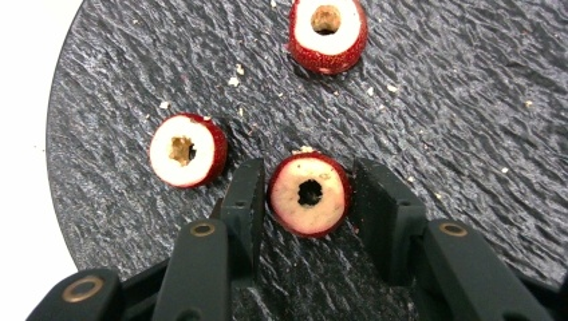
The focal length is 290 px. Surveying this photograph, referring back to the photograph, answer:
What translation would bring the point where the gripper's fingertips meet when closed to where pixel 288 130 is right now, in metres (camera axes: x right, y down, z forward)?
(-0.007, -0.019, 0.010)

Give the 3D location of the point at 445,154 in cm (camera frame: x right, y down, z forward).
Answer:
(6.1, -0.2, 11.0)

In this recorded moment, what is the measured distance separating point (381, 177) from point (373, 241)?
0.019 metres

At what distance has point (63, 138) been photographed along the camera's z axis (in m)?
0.123

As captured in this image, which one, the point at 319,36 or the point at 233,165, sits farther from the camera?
the point at 233,165

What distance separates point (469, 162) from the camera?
0.107 meters

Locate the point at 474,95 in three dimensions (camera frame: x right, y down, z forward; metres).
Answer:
(0.071, -0.024, 0.107)

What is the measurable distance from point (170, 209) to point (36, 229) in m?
0.081

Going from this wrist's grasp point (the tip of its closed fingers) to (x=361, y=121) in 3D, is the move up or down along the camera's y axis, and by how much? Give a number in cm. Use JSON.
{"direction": "up", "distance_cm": 2.2}

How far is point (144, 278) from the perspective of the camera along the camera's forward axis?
62 mm

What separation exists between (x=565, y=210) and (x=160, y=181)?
0.150m

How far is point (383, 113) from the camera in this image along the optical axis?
11.6 centimetres

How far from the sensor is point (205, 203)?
0.125m

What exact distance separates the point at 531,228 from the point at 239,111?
0.115 m

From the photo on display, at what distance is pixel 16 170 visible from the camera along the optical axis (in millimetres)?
151

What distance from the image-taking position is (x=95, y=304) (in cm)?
4.8

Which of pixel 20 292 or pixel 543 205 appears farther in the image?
pixel 20 292

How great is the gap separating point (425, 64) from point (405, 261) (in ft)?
0.253

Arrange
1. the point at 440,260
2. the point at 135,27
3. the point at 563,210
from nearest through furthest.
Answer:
the point at 440,260 < the point at 563,210 < the point at 135,27

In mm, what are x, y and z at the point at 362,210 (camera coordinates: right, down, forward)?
(25, 16, 92)

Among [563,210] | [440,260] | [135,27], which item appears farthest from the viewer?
[135,27]

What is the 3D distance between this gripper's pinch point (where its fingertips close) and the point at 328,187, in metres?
0.014

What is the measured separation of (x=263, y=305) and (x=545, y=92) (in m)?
0.128

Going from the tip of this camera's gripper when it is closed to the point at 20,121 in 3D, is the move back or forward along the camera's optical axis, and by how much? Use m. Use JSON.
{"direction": "forward", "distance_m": 0.040}

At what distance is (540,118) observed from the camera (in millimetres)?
100

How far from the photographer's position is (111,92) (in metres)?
0.127

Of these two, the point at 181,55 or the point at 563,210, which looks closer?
the point at 563,210
